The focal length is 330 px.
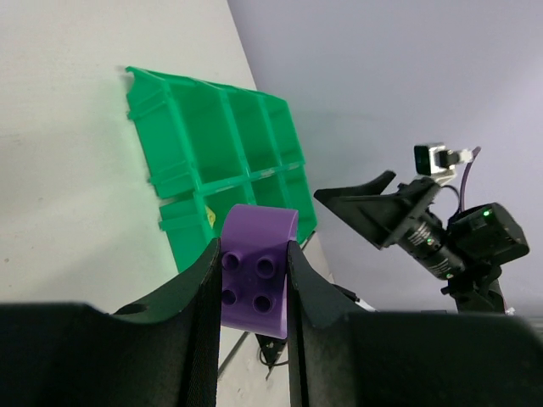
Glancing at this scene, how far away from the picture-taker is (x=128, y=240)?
0.400m

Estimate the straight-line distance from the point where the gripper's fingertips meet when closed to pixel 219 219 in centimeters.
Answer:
38.7

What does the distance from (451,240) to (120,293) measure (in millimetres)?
396

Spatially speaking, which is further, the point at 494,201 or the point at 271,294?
the point at 494,201

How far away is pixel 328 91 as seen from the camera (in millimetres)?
731

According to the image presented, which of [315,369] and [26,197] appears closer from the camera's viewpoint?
[315,369]

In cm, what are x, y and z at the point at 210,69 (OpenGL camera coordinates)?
(-11.1, 25.5, -61.7)

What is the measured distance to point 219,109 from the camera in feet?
1.606

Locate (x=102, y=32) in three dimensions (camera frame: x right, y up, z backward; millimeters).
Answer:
(-214, 221, -419)

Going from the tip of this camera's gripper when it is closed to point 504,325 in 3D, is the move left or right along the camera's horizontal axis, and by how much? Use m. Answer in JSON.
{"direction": "right", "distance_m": 0.029}

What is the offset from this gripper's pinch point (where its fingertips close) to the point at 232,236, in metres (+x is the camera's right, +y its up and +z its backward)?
(-0.010, 0.004, 0.005)

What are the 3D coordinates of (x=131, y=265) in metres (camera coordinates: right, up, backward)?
(-0.167, -0.072, -0.396)

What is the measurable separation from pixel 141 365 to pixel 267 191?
22.29 inches

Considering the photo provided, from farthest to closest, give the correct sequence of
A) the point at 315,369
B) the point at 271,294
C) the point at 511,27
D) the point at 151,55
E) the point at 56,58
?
the point at 511,27, the point at 151,55, the point at 56,58, the point at 271,294, the point at 315,369

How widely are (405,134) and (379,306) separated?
0.475 meters

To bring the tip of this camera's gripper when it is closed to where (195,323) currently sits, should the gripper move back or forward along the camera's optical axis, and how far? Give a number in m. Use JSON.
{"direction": "back", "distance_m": 0.073}

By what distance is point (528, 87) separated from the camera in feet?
1.954

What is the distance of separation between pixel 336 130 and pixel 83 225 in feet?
1.870

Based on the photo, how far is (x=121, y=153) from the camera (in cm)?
41.3

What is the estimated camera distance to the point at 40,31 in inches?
13.77

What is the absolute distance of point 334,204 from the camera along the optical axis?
37.2cm

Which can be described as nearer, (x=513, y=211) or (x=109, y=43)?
(x=109, y=43)

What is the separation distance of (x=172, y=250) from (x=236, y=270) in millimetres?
340

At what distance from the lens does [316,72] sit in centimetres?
72.5

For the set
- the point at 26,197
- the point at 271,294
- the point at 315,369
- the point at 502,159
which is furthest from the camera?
the point at 502,159

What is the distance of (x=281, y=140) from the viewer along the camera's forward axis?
27.34 inches

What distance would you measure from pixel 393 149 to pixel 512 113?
0.221 m
